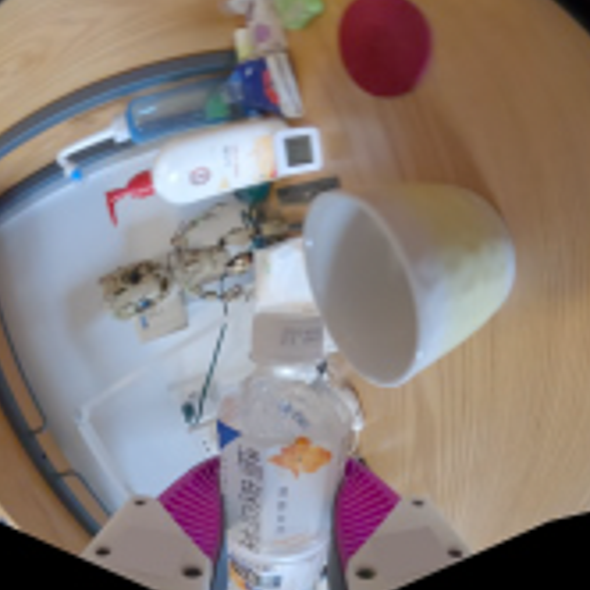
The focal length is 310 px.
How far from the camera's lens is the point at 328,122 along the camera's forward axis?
0.232m

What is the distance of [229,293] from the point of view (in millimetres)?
403

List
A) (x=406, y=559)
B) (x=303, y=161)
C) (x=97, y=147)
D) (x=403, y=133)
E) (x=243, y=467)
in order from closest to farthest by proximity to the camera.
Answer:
(x=406, y=559) < (x=243, y=467) < (x=403, y=133) < (x=303, y=161) < (x=97, y=147)

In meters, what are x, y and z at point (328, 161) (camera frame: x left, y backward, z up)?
(-0.031, -0.256, 0.118)

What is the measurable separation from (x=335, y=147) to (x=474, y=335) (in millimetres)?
181

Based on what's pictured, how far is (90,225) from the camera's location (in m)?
0.430

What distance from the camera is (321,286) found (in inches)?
6.78

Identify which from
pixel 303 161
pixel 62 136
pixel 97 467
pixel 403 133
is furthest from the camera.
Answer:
pixel 97 467

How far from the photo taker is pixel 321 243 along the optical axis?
0.163 meters

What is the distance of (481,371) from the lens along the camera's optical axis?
0.561ft

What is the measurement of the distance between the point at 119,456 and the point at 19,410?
228 millimetres

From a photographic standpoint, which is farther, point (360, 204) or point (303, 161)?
point (303, 161)

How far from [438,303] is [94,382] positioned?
548 mm

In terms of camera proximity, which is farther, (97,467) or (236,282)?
(97,467)

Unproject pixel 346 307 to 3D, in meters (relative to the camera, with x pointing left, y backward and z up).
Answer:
(-0.029, -0.172, -0.007)

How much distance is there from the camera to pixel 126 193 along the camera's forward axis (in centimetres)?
25.3

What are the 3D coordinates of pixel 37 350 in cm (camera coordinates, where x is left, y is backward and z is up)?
(45.5, -40.0, -8.3)

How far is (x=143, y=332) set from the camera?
16.80 inches

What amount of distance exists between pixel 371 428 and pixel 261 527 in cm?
30.1

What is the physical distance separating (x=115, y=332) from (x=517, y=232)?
1.765 ft

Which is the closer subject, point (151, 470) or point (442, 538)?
point (442, 538)

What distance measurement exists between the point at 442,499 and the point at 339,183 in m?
0.324

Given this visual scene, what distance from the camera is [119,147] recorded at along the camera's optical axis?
15.77 inches
